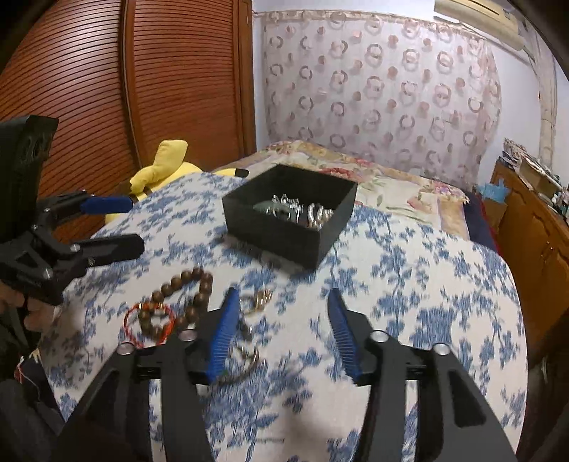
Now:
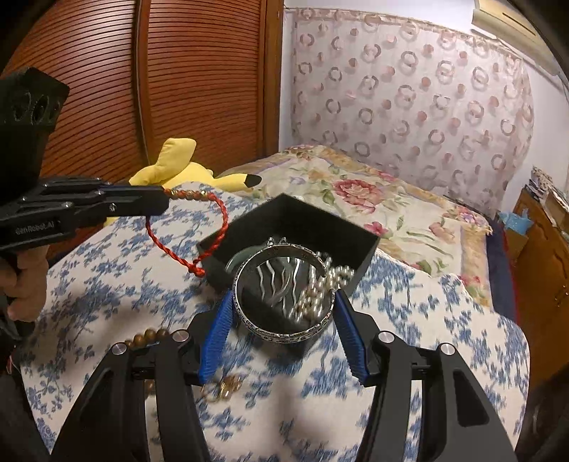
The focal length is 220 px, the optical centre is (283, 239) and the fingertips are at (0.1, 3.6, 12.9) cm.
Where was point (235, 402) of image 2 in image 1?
[268, 311]
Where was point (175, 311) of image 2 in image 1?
[204, 257]
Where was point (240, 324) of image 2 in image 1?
[261, 257]
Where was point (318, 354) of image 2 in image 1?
[327, 268]
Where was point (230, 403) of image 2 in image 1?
[265, 312]
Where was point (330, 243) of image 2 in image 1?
[321, 197]
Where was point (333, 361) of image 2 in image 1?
[340, 271]
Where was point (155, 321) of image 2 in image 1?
[188, 267]
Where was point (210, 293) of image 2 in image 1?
[233, 240]
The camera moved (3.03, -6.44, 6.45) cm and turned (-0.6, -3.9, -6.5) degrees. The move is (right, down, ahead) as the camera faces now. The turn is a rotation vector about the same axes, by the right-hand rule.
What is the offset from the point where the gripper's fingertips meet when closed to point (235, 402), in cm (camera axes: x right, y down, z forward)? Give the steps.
Same point in image 1: (268, 311)
Lens distortion: too large to triangulate
Depth by eye ≈ 13.5 cm
Right of the camera ≈ -3.8 cm
Down from the camera ≈ 12.8 cm
Offset = (right, down, depth) − fingertips = (-3.8, 12.8, 13.5) − (0.1, 3.6, 12.9) = (-3.9, 9.2, 0.6) cm
If I closed now, would that point be between the fingertips? no
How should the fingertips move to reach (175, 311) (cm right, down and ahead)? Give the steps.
Same point in image 1: (204, 257)
Lens distortion: too large to triangulate
Depth by eye ≈ 19.7 cm
Right of the camera ≈ -11.1 cm
Down from the camera ≈ 7.3 cm
Offset = (right, down, depth) − fingertips = (-11.1, 7.3, 19.7) − (0.1, 3.6, 12.9) = (-11.2, 3.7, 6.8) cm
If I closed now, would that point be between the fingertips? no
